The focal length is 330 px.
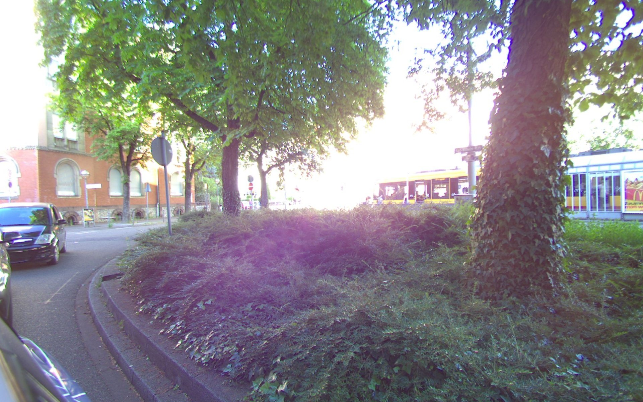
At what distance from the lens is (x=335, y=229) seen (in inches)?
199

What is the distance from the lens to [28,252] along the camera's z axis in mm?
7782

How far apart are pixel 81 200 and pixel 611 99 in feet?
98.8

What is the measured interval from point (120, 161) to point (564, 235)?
27940 mm

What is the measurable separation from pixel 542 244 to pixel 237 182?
12.1 metres

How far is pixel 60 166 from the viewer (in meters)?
23.7

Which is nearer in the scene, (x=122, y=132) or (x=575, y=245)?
(x=575, y=245)

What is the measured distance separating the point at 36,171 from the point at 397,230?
1023 inches

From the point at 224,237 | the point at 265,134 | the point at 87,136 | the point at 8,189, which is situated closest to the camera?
the point at 224,237

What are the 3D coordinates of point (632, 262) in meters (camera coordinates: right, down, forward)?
(4.04, 0.78, 4.27)

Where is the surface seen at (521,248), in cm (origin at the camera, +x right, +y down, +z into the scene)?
(193, 44, 314)

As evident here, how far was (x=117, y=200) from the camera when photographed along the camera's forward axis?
28564 millimetres

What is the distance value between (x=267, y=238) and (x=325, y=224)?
1.04 metres

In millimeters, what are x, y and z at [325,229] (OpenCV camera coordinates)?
(157, 524, 6072)

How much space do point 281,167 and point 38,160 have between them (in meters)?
16.0

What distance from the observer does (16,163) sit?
21839 millimetres

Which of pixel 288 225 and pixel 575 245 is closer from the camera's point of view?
pixel 575 245

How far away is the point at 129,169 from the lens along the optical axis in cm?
2590

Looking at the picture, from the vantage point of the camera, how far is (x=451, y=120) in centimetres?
824

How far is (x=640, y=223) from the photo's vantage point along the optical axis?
533cm

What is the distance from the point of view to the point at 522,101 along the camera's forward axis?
3.08 meters

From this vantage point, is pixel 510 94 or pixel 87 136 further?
pixel 87 136

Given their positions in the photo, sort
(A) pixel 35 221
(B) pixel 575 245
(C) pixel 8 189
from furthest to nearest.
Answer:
(C) pixel 8 189 → (A) pixel 35 221 → (B) pixel 575 245
